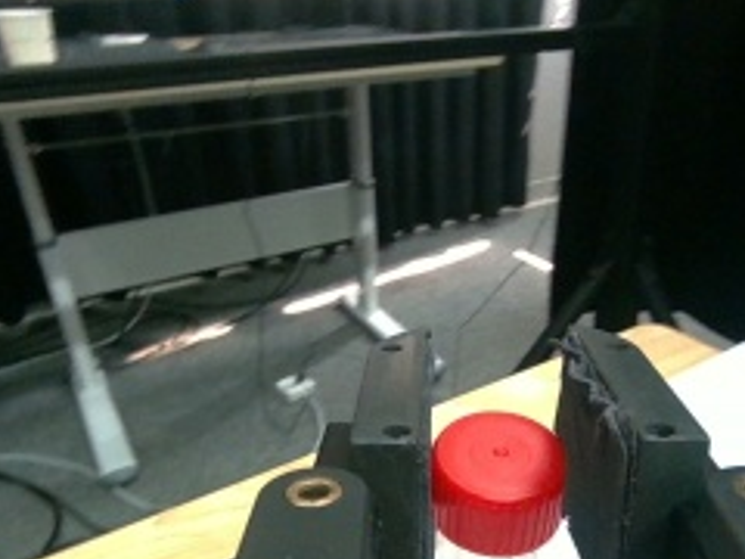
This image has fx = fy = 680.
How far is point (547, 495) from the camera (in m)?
0.085
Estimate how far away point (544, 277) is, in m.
2.186
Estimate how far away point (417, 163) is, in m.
2.327
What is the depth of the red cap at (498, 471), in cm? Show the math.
Physical size ~ 1.9 cm
Endpoints: (498, 414), (498, 554)
Size in the image = 554 - 414 = 140 px
Distance from the camera = focal length * physical size / size in the image = 680 * 1.9 / 140 = 9.2 cm
